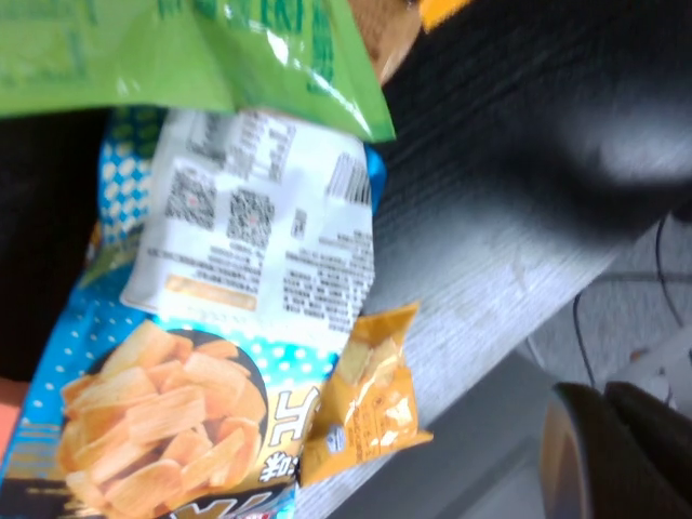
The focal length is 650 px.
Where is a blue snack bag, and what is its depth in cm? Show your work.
Location: (171, 402)
Edge pixels: (71, 293), (329, 374)
Apparent size = sqrt((329 - 71)^2 + (374 - 293)^2) = 270 px
Physical size: about 10.0 cm
Distance from the camera = focal length * physical size / apparent size = 650 * 10.0 / 270 = 24.1 cm
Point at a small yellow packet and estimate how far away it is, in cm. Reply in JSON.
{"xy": [366, 421], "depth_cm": 30.4}
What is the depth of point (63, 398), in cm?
21.7
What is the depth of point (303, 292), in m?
0.25
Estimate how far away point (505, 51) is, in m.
0.36
